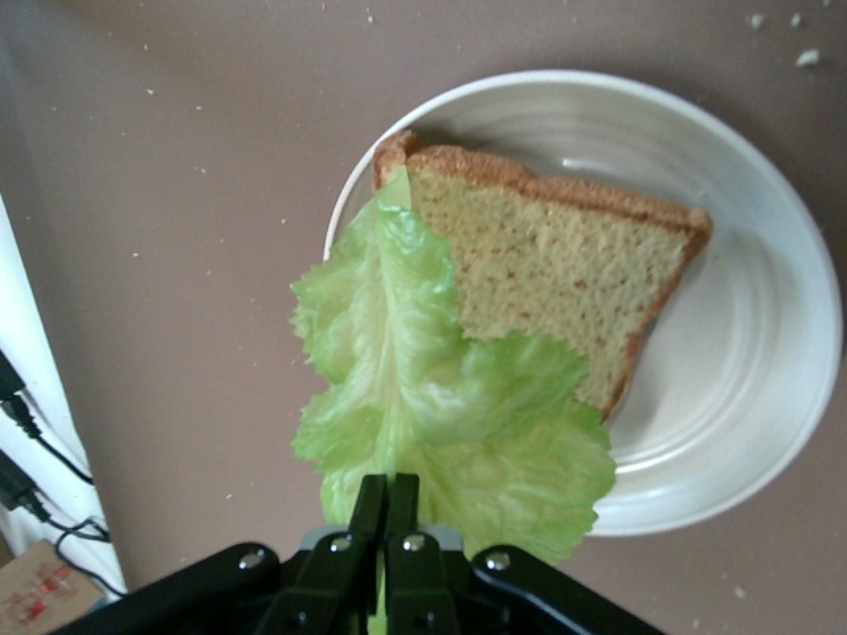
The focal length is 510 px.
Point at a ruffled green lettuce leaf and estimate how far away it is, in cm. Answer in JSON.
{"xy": [437, 397], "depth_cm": 15.4}
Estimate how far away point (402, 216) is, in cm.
16.1
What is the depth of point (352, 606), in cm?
10.1
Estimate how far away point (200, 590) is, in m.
0.100
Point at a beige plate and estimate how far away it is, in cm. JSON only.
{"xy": [781, 331], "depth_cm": 17.0}
